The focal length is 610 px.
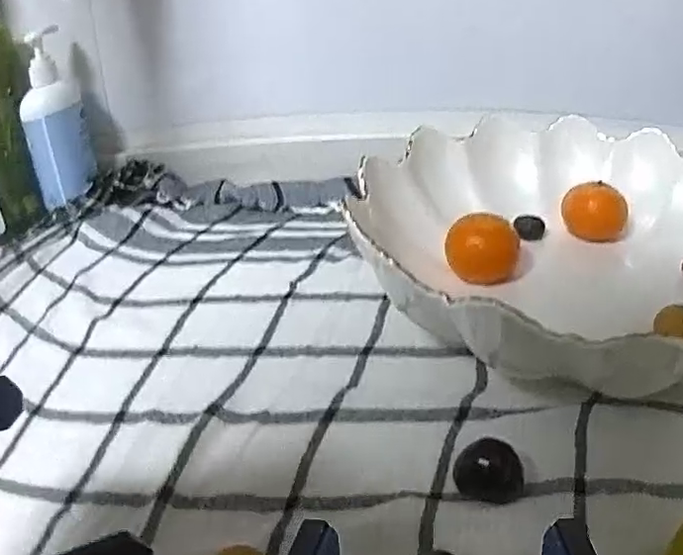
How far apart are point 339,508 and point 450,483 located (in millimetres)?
48

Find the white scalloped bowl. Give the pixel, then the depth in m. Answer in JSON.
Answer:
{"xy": [631, 358], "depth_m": 0.213}

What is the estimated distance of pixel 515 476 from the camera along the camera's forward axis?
22.1cm

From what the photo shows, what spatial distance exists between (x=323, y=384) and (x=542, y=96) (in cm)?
31.8

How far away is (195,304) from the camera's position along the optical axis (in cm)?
39.0

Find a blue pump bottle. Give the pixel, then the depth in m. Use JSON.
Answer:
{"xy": [53, 131], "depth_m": 0.496}

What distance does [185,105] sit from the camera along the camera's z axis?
1.774 ft

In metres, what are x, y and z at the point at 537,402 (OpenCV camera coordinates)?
(0.093, 0.059, 0.275)

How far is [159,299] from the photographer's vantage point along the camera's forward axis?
15.75 inches

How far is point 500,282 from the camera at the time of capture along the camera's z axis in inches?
13.83

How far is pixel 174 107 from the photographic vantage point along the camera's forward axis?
0.544 meters

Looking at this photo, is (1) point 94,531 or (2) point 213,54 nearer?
(1) point 94,531

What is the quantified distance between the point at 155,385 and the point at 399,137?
0.294 metres

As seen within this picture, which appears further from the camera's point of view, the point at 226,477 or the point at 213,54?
the point at 213,54

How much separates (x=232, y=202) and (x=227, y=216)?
17 millimetres

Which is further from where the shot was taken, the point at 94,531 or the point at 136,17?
the point at 136,17

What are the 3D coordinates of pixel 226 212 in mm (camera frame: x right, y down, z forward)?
(-97, -56, 504)

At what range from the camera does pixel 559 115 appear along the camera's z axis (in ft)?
1.573

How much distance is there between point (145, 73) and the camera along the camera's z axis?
530 millimetres
